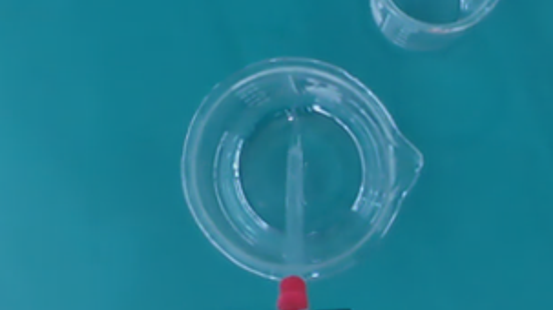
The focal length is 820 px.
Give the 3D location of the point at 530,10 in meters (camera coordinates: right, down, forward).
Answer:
(0.133, -0.076, 0.426)

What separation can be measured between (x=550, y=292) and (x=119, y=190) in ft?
0.751

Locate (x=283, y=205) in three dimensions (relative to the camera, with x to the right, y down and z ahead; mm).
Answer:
(4, 26, 431)

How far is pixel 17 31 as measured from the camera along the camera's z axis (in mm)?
447

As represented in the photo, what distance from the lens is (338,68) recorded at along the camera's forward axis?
1.414 ft

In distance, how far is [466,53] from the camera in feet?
1.404

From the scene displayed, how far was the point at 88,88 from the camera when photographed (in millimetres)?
443

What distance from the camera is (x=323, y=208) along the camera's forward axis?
1.412 ft

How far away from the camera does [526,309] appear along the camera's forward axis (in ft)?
1.383

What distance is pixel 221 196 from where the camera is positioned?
43.0cm

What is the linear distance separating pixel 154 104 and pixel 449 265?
176mm

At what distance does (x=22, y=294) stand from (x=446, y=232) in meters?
0.224

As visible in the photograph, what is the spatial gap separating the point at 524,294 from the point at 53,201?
0.250 m

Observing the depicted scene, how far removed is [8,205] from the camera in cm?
44.4

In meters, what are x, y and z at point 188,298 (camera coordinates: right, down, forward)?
(-0.046, 0.074, 0.435)

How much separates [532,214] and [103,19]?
248 millimetres

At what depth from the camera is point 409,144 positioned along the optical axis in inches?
16.81

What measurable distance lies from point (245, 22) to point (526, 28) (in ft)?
0.486
